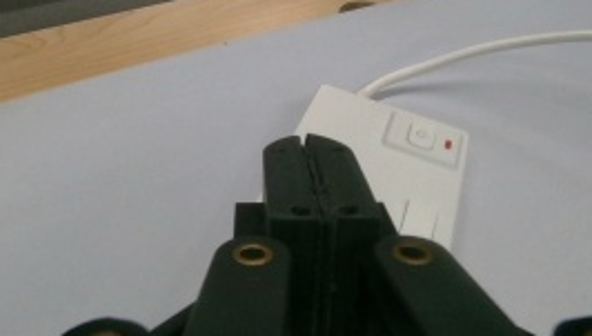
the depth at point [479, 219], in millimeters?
258

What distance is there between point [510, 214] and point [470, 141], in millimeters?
53

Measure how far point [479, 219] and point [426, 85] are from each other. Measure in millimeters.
106

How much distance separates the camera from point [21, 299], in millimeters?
193

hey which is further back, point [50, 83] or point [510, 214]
point [50, 83]

